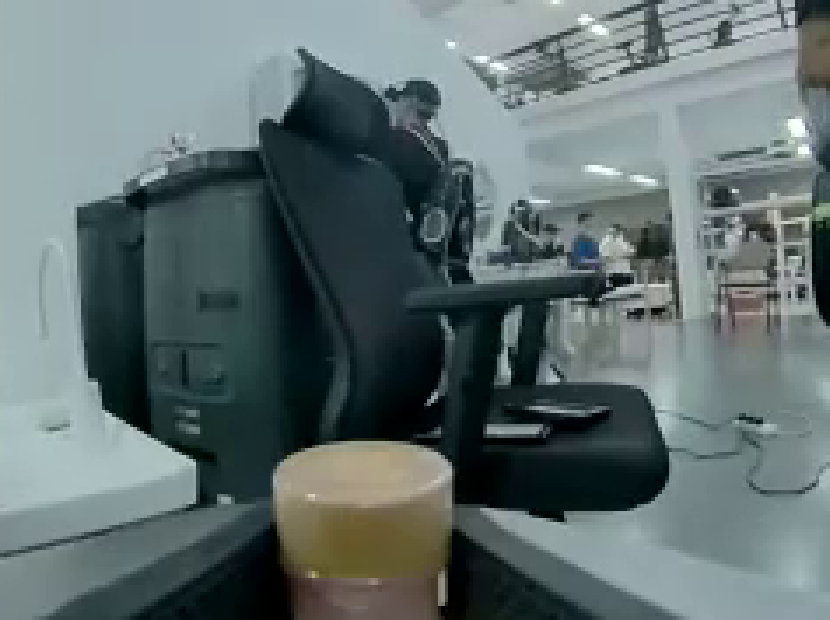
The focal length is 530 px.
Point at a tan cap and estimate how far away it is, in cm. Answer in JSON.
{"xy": [355, 509], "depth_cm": 8.2}
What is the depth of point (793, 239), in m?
4.072
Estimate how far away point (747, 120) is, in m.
4.380
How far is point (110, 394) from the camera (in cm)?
146.3
